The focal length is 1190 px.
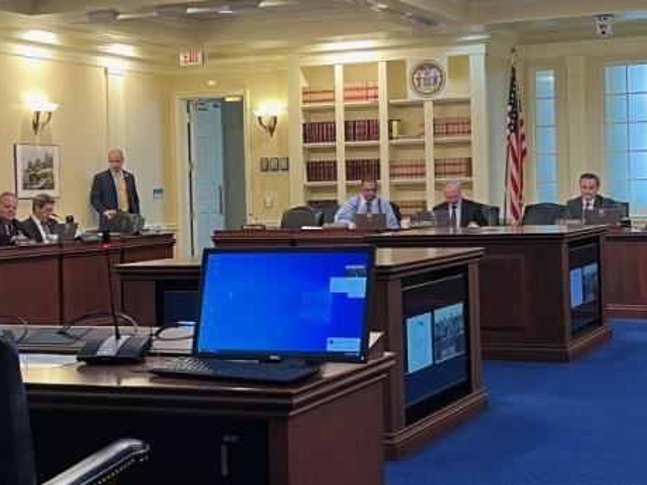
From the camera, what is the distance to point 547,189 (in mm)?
14758

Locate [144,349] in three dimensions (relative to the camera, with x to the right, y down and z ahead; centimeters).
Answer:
(-50, 30, 331)

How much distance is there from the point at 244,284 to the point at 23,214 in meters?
9.95

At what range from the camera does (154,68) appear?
1522cm

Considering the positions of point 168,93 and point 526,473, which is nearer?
point 526,473

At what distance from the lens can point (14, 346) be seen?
2.33 metres

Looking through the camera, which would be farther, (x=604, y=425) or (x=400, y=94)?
(x=400, y=94)

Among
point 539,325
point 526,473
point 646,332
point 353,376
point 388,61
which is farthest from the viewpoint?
point 388,61

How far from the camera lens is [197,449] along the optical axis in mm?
3610

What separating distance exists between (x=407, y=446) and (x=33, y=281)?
517 cm

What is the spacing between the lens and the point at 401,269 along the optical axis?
18.0 feet

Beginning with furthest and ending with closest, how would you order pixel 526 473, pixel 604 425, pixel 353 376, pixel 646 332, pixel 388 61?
1. pixel 388 61
2. pixel 646 332
3. pixel 604 425
4. pixel 526 473
5. pixel 353 376

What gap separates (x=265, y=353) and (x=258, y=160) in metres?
12.5

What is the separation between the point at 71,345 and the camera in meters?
3.65

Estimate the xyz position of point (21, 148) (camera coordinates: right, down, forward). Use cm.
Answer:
(-324, -101, 1273)

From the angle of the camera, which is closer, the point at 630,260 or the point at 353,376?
the point at 353,376

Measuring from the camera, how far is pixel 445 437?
5937 millimetres

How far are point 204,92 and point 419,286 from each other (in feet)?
33.7

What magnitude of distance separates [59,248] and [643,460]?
622 centimetres

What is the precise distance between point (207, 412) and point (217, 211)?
13276mm

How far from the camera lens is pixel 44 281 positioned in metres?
10.0

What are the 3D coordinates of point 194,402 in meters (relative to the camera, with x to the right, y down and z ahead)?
(-0.31, 0.39, 2.92)

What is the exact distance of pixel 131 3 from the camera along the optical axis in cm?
1134
